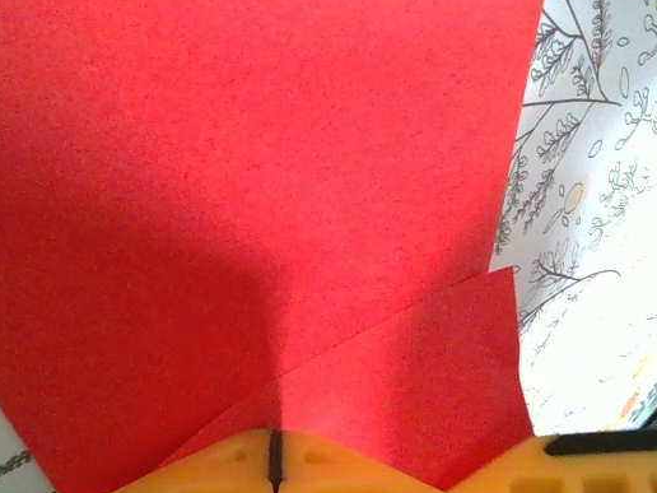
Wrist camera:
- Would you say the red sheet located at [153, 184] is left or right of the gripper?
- Left, I think.
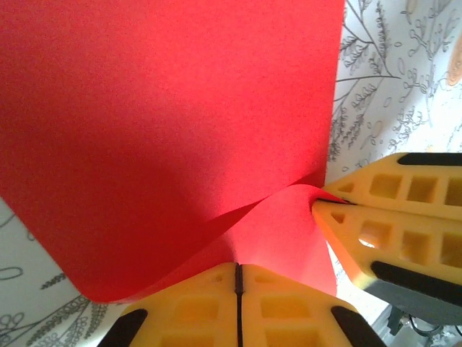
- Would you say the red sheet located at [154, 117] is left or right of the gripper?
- Left, I think.
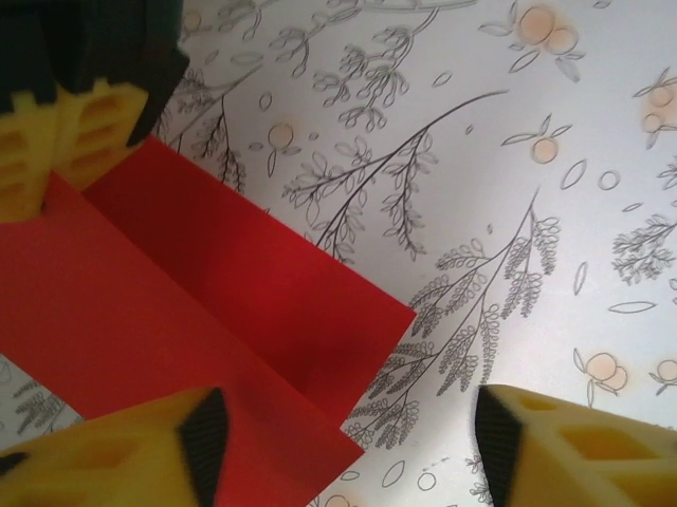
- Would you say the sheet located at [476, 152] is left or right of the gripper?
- Right, I think.
